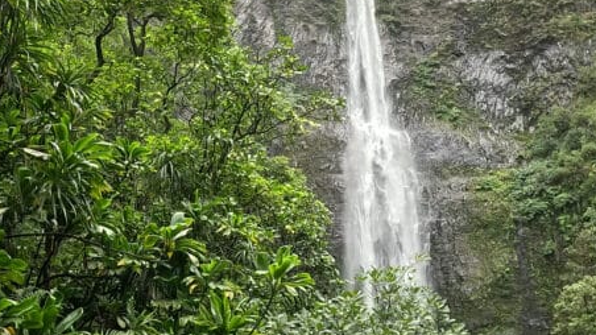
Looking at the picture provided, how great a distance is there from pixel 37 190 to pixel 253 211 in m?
5.23

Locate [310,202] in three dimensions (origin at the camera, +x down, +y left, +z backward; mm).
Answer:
(574, -188, -12835)

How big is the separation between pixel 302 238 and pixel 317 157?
756 inches

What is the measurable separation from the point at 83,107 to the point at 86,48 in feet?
15.6

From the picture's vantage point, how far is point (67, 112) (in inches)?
246

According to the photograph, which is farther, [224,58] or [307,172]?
[307,172]

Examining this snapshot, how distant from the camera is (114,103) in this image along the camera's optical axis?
984 cm

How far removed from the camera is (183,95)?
11.2m

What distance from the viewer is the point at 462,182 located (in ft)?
106

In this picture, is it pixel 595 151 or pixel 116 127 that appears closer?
pixel 116 127

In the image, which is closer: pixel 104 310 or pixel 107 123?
pixel 104 310

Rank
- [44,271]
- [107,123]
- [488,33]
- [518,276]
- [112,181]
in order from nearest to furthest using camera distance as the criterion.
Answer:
[44,271], [112,181], [107,123], [518,276], [488,33]

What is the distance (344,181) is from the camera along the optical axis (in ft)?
100

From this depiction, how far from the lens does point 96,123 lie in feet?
23.7

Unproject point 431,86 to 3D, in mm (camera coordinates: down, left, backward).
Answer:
(-3459, -5736, -35359)

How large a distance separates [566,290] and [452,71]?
52.1ft

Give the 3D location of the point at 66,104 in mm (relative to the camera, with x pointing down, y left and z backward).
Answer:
(-511, 1891, -6374)

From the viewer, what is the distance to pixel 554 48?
35499 millimetres

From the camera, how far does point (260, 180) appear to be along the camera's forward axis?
32.2ft

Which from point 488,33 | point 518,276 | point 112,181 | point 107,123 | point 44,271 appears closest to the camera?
point 44,271

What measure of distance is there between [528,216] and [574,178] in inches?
86.4

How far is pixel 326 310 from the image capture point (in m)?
8.21

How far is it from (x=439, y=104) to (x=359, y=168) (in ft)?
18.9
